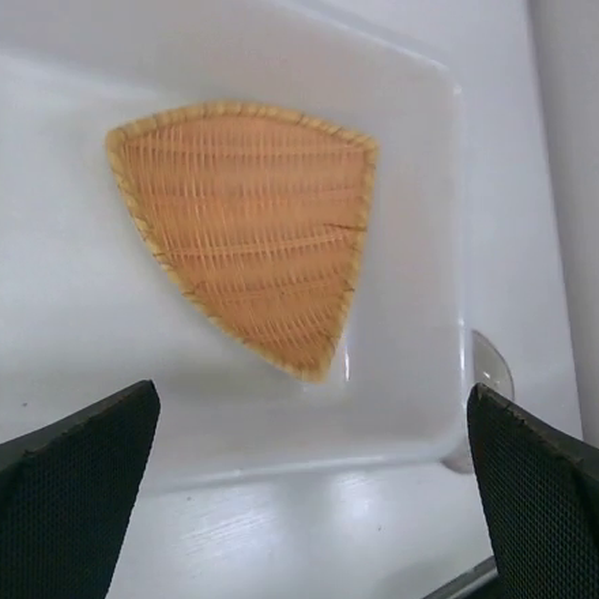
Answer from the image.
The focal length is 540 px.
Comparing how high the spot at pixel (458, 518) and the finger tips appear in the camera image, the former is lower.
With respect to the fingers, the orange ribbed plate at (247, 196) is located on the left.
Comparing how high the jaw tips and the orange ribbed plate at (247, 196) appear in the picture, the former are lower.
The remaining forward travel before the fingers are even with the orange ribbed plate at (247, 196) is 269 millimetres.
